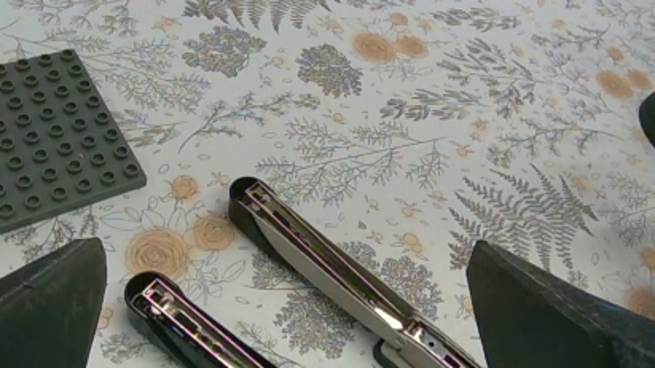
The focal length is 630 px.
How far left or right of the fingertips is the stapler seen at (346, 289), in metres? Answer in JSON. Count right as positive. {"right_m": 0.033}
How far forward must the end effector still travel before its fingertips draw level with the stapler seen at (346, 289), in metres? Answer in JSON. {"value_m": 0.112}
